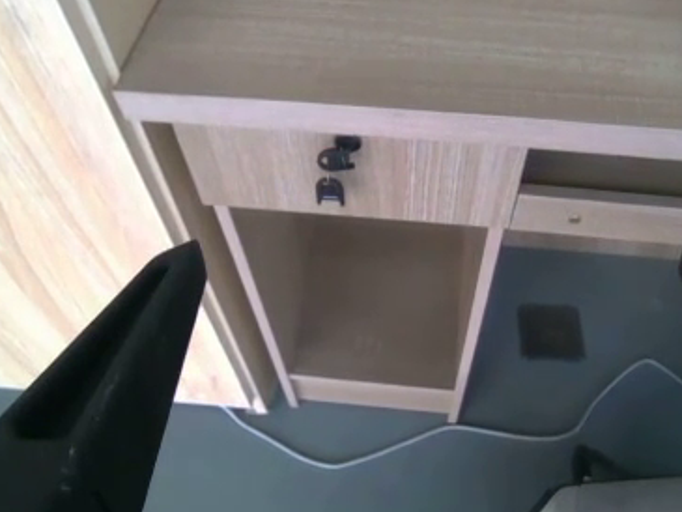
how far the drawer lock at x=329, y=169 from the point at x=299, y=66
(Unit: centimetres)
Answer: approx. 8.2 centimetres
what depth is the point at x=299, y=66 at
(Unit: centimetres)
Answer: approx. 48.3 centimetres
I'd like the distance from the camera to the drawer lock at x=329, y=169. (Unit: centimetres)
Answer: approx. 49.7 centimetres
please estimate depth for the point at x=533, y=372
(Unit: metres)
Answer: approx. 1.048 metres
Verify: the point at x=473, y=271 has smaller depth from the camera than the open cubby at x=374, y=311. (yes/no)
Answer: yes
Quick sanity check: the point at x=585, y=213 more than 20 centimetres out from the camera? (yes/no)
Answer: yes
